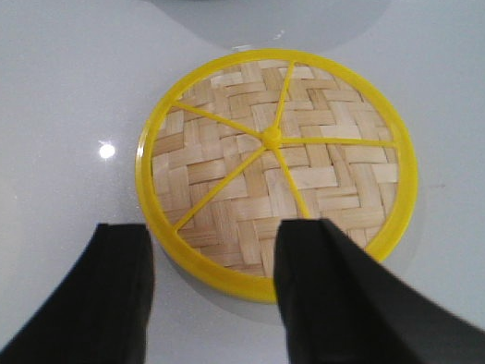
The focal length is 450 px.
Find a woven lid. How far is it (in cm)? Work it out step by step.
Location: (267, 137)
Endpoints: (147, 218), (400, 120)
Size in pixels = sqrt((400 - 147)^2 + (218 - 120)^2) = 271 px
Real size ≈ 21.8 cm
Distance = focal length * real size / size in pixels = 450 * 21.8 / 271 = 36.2 cm
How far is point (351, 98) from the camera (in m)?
0.384
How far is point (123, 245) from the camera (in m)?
0.100
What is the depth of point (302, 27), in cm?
46.1
